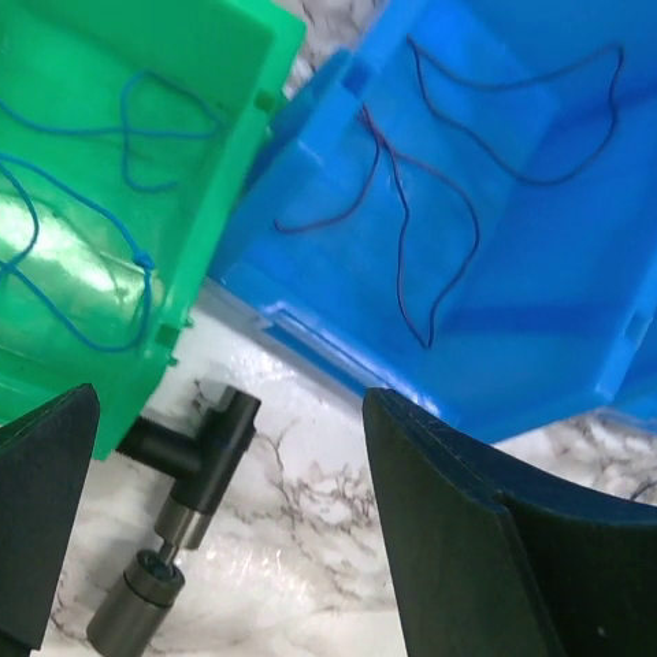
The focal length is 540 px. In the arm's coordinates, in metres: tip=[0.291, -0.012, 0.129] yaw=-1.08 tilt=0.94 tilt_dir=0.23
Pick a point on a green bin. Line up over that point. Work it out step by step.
Green bin: pixel (226, 82)
Going straight down, the gripper lands at: (166, 378)
Offset right in the picture ~ 0.021 m
Offset up in the picture ~ 0.131 m
Picture right, in the arm's axes = (cos(yaw), sin(yaw)) = (cos(-1.08), sin(-1.08)) = (0.471, -0.882)
Picture up, in the arm's axes = (-sin(yaw), cos(yaw)) = (0.882, 0.471)
Move = offset right * picture right + offset up * picture up = 0.021 * (0.471, -0.882) + 0.131 * (0.882, 0.471) = (0.125, 0.043) m
New position = tip + move = (0.291, -0.012) + (0.125, 0.043) = (0.416, 0.031) m
Distance to move = sqrt(0.125**2 + 0.043**2) = 0.132 m
Lined up before moving (within 0.02 m)? 0.132 >= 0.02, so no
